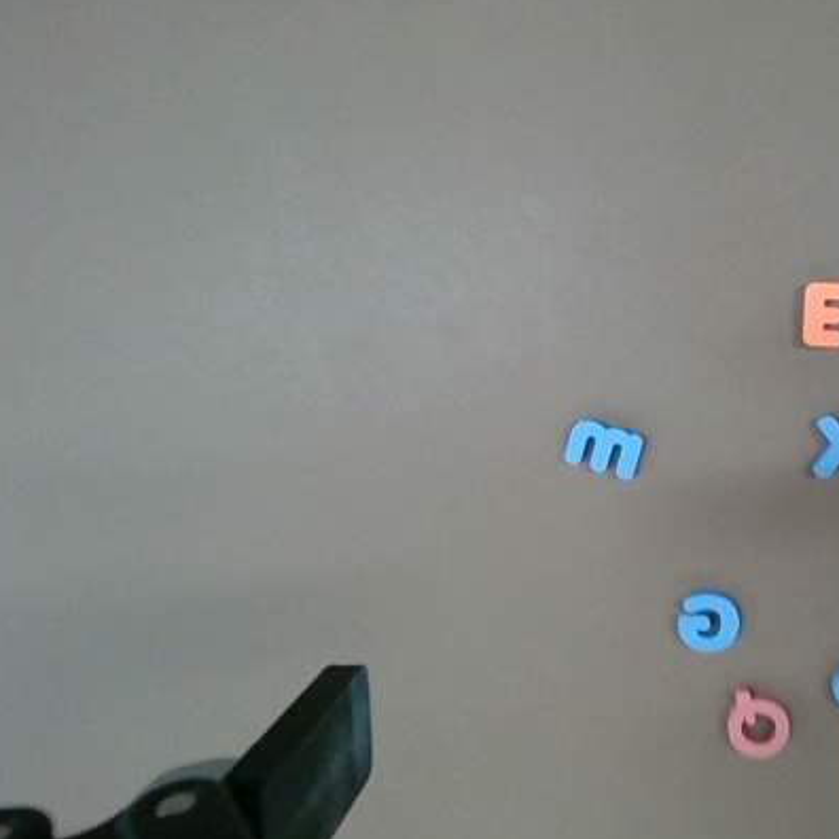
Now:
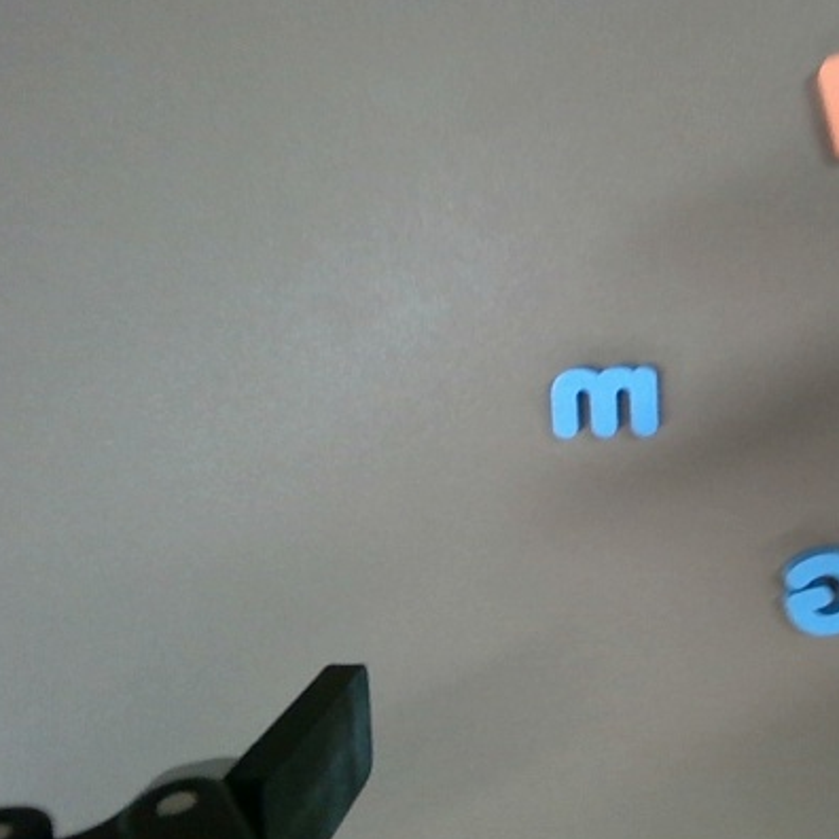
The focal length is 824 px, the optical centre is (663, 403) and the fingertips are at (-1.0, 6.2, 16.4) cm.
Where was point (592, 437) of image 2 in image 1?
[588, 469]
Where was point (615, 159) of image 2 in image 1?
[660, 297]
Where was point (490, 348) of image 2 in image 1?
[541, 390]
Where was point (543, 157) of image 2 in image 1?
[614, 281]
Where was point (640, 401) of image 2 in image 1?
[627, 456]
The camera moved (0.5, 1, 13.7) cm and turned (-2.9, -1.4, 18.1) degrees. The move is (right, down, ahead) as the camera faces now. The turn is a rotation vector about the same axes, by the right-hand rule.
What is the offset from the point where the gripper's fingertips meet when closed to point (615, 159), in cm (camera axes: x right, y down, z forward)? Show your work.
In image 1: (660, 297)
Lens distortion: small
Corrected for the turn = (660, 297) rotated by (2.9, 1.4, -18.1) degrees = (640, 258)
Disparity in y = 258 − 159 = 99 px
Pixels from centre = 258 − 403 = -145 px
Depth = (focal length × move down − pixels from centre × move ahead) / disparity = (824 × 1 − (-145) × 13.7) / 99 = (824 − (-1986.5)) / 99 = 2810.5 / 99 = 28.4 cm
Right of the camera = (x − centre x) × depth / focal length = (615 − 663) × 28.4 / 824 = -1.7 cm
Down from the camera = (y − centre y) × depth / focal length = (159 − 403) × 28.4 / 824 = -8.4 cm
Offset = (right, down, depth) − fingertips = (-1.7, -8.4, 28.4) − (-1.0, 6.2, 16.4) = (-0.7, -14.6, 12.0) cm
If I closed now, would that point be between the fingertips? no
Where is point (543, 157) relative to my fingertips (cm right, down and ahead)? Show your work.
In image 1: (614, 281)
Lens distortion: small
Corrected for the turn = (614, 281) rotated by (2.9, 1.4, -18.1) degrees = (591, 257)
Disparity in y = 257 − 157 = 100 px
Pixels from centre = 257 − 403 = -146 px
Depth = (focal length × move down − pixels from centre × move ahead) / disparity = (824 × 1 − (-146) × 13.7) / 100 = (824 − (-2000.2)) / 100 = 2824.2 / 100 = 28.2 cm
Right of the camera = (x − centre x) × depth / focal length = (543 − 663) × 28.2 / 824 = -4.1 cm
Down from the camera = (y − centre y) × depth / focal length = (157 − 403) × 28.2 / 824 = -8.4 cm
Offset = (right, down, depth) − fingertips = (-4.1, -8.4, 28.2) − (-1.0, 6.2, 16.4) = (-3.1, -14.6, 11.8) cm
If I closed now, would that point be between the fingertips? no
